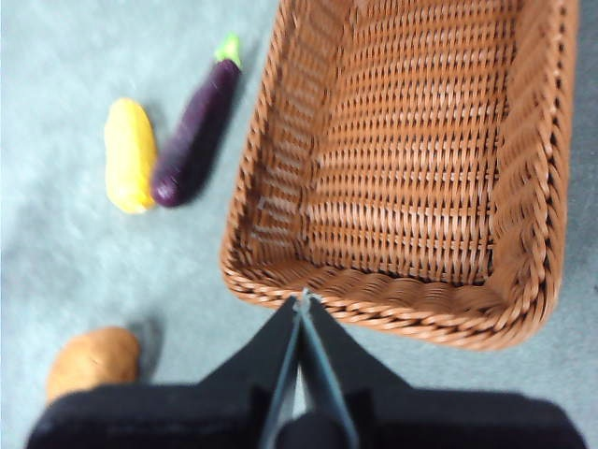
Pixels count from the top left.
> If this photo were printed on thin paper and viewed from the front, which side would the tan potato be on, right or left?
left
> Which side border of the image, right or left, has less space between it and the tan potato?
left
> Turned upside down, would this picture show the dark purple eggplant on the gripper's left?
no
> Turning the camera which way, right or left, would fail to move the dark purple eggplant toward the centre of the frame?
right
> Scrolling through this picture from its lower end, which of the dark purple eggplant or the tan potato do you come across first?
the tan potato
